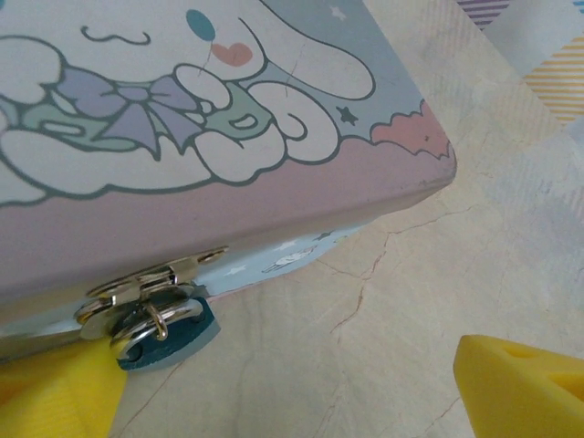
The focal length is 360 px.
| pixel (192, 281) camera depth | 3.4 inches. |
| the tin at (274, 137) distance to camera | 2.8 inches. |
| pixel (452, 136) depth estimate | 10.8 inches. |
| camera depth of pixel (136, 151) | 2.4 inches. |
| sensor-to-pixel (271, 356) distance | 5.0 inches. |
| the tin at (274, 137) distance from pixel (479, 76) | 15.2 inches. |
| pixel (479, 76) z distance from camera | 14.6 inches. |
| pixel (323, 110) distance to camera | 3.2 inches. |
